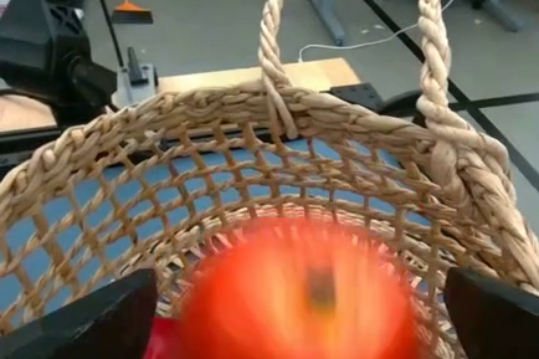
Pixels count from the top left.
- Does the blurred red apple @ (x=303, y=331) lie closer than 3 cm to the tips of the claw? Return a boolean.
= true
